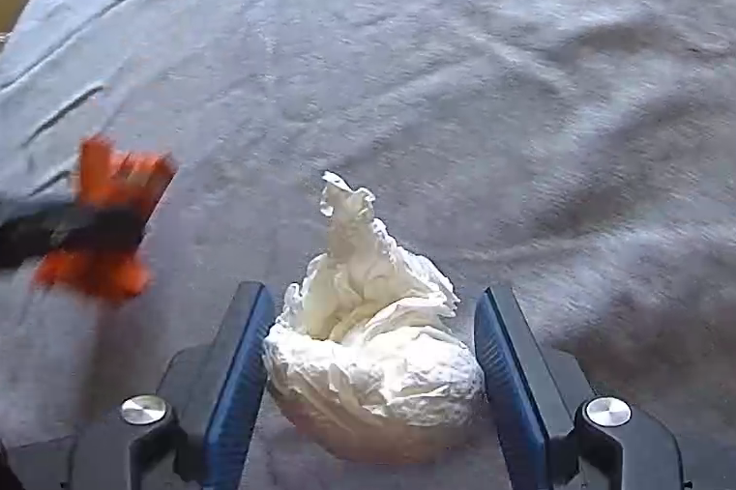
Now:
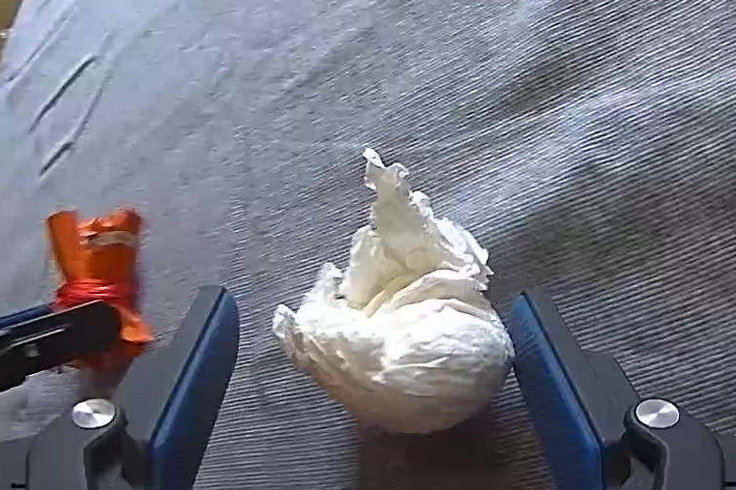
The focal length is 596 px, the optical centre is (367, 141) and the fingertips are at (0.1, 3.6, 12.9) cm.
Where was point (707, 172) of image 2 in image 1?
[730, 315]
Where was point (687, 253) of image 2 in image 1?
[703, 385]
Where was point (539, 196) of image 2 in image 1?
[576, 320]
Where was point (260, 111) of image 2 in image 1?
[289, 186]
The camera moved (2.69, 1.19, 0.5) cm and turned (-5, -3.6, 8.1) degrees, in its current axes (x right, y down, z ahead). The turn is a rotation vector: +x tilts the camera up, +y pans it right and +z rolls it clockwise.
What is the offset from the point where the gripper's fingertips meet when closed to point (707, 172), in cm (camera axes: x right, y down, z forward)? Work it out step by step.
Same point in image 1: (730, 315)
Lens distortion: too large to triangulate
Depth by eye ~ 11.5 cm
Right of the camera ~ 7.4 cm
Down from the camera ~ 0.7 cm
From the fingertips = (right, down, depth) - fingertips = (7.4, 0.7, 11.5) - (0.1, 3.6, 12.9) = (7.3, -2.9, -1.4) cm
Between the fingers? no
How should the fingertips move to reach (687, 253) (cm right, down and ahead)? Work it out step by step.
Same point in image 1: (703, 385)
Lens distortion: too large to triangulate
Depth by eye ~ 11.2 cm
Right of the camera ~ 6.8 cm
Down from the camera ~ 2.4 cm
From the fingertips = (right, down, depth) - fingertips = (6.8, 2.4, 11.2) - (0.1, 3.6, 12.9) = (6.7, -1.2, -1.7) cm
Between the fingers? no
